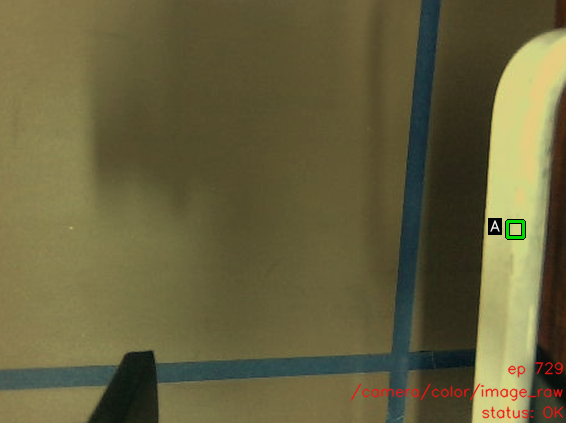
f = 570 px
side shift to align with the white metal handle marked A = Right 0.040 meters
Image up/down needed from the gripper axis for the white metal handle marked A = Up
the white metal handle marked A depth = 0.127 meters
